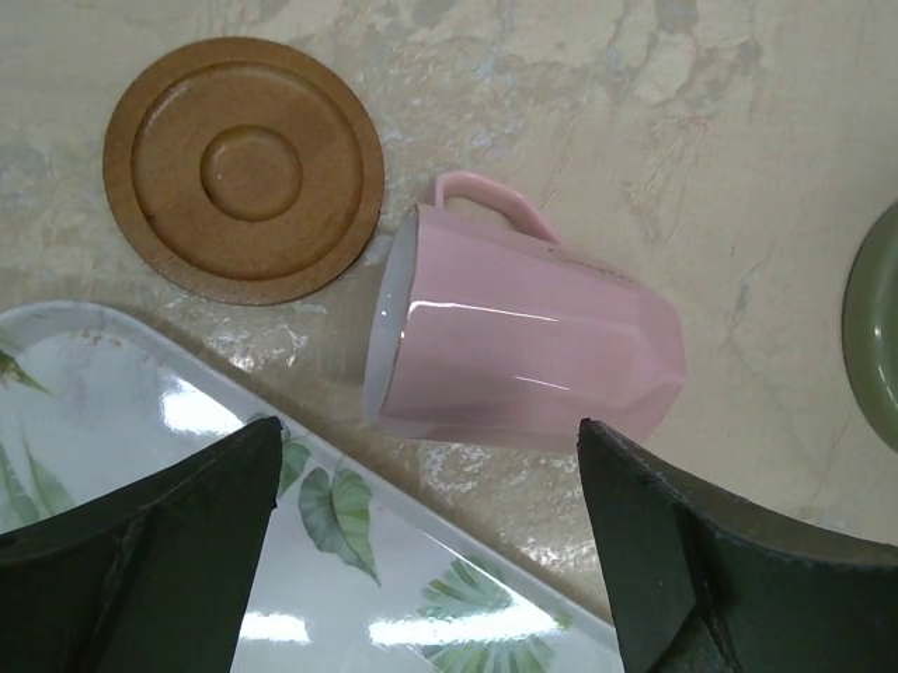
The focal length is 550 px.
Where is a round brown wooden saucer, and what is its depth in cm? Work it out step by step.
Location: (244, 157)
Endpoints: (104, 171), (383, 171)
Span in the image = 383 - 104 = 279 px
Actual span: about 10.9 cm
Depth = focal length * actual span / span in the image = 550 * 10.9 / 279 = 21.5 cm
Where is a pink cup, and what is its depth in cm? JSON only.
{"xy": [510, 337], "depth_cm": 17.1}
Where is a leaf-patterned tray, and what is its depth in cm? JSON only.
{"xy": [369, 585], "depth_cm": 23.6}
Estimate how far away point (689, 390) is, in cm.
27.5
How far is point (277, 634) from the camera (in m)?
0.228
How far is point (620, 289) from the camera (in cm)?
19.3
